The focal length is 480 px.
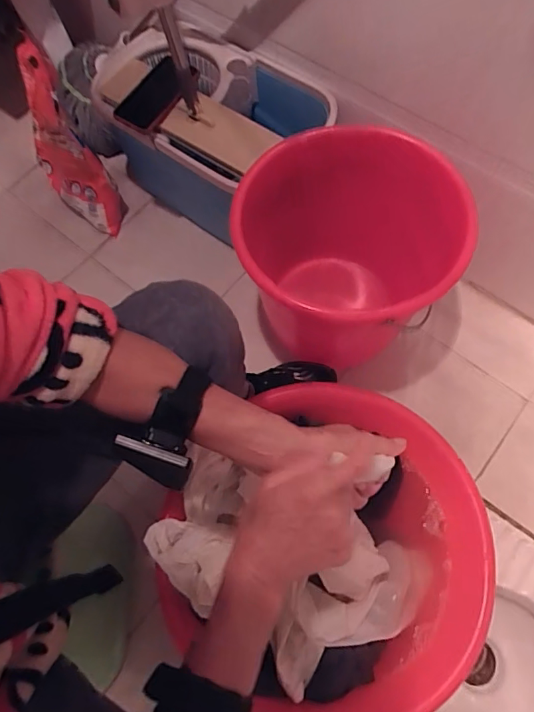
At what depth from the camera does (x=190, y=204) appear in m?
1.06

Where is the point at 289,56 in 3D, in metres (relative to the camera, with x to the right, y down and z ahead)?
(0.041, -0.557, 0.883)

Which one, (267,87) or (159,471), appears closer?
(159,471)

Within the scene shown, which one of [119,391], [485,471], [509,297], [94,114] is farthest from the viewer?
[94,114]

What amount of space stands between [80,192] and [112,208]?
0.07m

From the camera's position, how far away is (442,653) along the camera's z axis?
66.0 cm

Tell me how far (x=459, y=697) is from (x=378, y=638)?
1.162ft

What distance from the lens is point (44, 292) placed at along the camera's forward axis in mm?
364

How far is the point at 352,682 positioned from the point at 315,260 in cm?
74.5

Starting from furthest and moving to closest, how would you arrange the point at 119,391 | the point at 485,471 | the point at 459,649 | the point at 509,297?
1. the point at 509,297
2. the point at 485,471
3. the point at 459,649
4. the point at 119,391

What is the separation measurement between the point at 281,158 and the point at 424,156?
0.737 feet

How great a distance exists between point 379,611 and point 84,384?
0.58 metres

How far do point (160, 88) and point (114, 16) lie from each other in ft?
1.62

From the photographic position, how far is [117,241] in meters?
1.12

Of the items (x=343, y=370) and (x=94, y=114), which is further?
(x=94, y=114)

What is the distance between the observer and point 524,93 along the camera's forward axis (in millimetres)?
674

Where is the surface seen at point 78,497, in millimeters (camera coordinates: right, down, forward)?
(-206, 155, 521)

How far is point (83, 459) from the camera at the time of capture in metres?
0.49

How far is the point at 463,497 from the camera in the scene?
72.8 centimetres

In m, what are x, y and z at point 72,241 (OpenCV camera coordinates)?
(-0.469, -0.276, 1.143)

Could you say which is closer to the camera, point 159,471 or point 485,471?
point 159,471

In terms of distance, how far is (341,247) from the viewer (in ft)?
3.15

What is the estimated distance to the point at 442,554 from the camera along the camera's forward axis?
2.470ft
